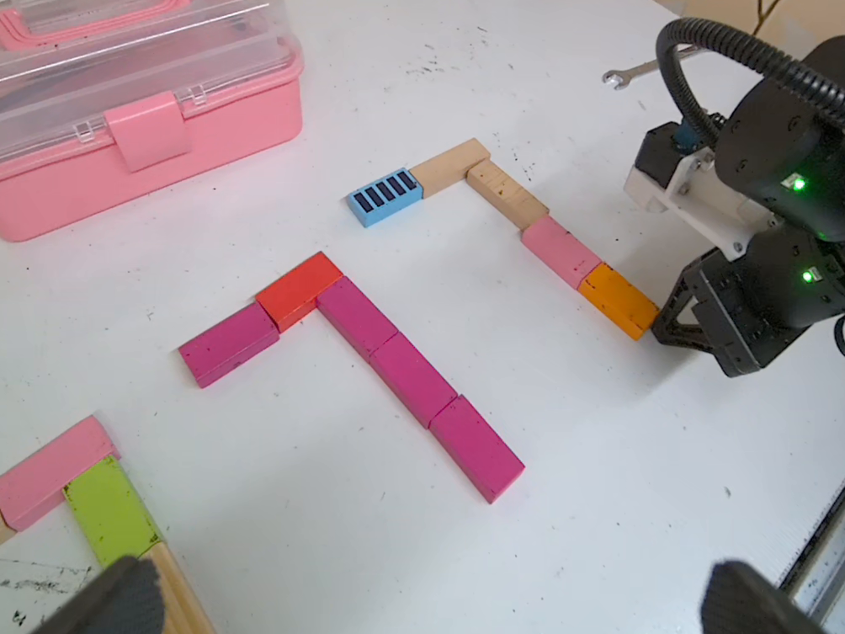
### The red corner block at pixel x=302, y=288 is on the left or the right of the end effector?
left

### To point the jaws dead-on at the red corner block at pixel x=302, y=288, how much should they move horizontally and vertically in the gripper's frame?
left 96 mm, then down 108 mm

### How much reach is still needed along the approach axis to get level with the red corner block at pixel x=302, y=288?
294 mm

